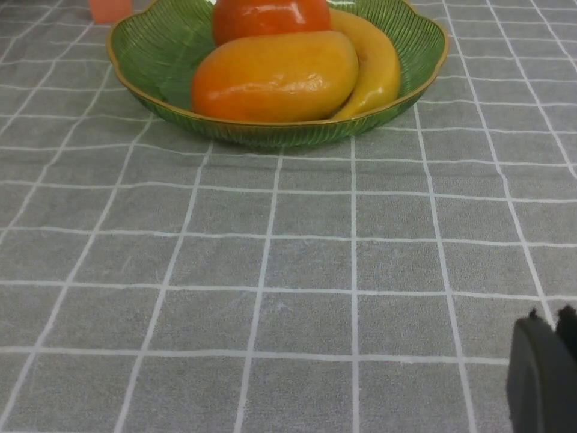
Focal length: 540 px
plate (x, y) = (145, 46)
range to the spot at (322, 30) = 15.0 inches
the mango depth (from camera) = 13.2 inches
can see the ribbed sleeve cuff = no
